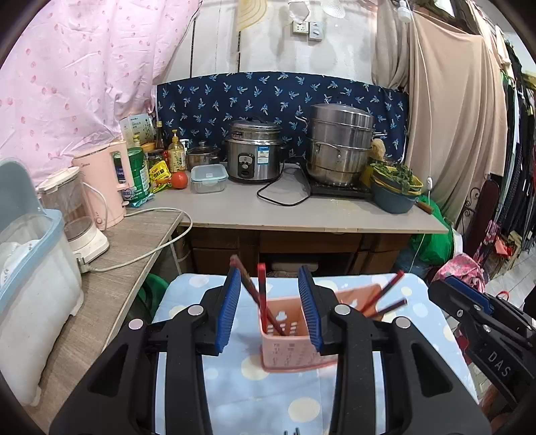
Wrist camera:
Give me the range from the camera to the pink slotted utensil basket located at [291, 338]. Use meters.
It's 0.210 meters away.

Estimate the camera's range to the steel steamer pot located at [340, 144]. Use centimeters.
It's 70.8 centimeters away.

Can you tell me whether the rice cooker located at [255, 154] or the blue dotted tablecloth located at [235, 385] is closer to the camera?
the blue dotted tablecloth

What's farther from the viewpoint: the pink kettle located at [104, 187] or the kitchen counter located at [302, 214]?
Looks like the kitchen counter.

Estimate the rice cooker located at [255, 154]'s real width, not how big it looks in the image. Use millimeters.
Close to 234 millimeters.

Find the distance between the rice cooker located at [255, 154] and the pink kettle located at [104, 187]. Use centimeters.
57.7 centimeters or so.

